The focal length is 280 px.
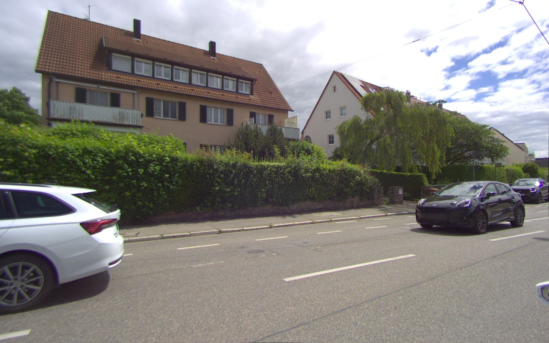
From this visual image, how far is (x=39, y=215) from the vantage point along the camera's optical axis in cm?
348

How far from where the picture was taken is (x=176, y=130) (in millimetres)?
20126

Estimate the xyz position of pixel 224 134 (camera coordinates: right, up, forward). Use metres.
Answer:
(-4.13, 2.92, 22.10)

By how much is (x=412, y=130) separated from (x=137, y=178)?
57.3 ft

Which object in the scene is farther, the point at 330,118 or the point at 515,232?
the point at 330,118

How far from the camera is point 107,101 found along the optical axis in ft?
58.5

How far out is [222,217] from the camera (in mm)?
10546

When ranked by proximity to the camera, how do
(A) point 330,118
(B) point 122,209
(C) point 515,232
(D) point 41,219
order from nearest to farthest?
(D) point 41,219
(B) point 122,209
(C) point 515,232
(A) point 330,118

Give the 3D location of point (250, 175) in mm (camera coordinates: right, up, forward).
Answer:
(-1040, -80, 11018)

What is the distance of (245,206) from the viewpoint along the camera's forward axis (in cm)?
1135

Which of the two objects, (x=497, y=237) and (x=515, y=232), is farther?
(x=515, y=232)

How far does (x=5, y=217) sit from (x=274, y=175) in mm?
9053

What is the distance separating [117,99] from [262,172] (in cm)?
1257

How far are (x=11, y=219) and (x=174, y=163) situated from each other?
20.9 ft

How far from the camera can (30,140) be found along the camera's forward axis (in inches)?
298

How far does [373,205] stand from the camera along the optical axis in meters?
15.0

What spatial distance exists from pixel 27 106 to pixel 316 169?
238 feet

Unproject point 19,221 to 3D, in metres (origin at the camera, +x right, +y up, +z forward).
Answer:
(-2.99, -0.53, 3.27)

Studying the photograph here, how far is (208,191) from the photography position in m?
10.3

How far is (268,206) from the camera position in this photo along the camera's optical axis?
11.9m

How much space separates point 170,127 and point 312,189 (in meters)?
12.0

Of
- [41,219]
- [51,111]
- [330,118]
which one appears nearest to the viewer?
[41,219]
